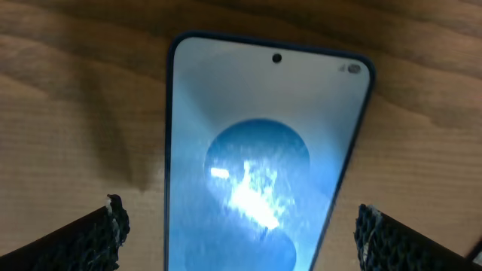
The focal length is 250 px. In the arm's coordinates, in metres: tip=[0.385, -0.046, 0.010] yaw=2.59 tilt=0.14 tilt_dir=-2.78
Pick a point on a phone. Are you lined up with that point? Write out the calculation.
Phone: at (268, 98)
Where the gripper would land: (237, 196)
Offset right in the image: about 0.012 m
Offset up in the image: about 0.045 m
Image right, in the arm's axes = (cos(yaw), sin(yaw)) = (cos(2.59), sin(2.59)) = (-0.852, 0.524)
Image up, in the arm's axes = (-sin(yaw), cos(yaw)) = (-0.524, -0.852)
Move = offset right * image right + offset up * image up = 0.012 * (-0.852, 0.524) + 0.045 * (-0.524, -0.852) = (-0.034, -0.032) m
New position = tip + move = (0.385, -0.046) + (-0.034, -0.032) = (0.351, -0.078) m
Length of the move = sqrt((-0.034)^2 + (-0.032)^2) = 0.047 m
Lined up (within 0.02 m)? 0.047 >= 0.02, so no
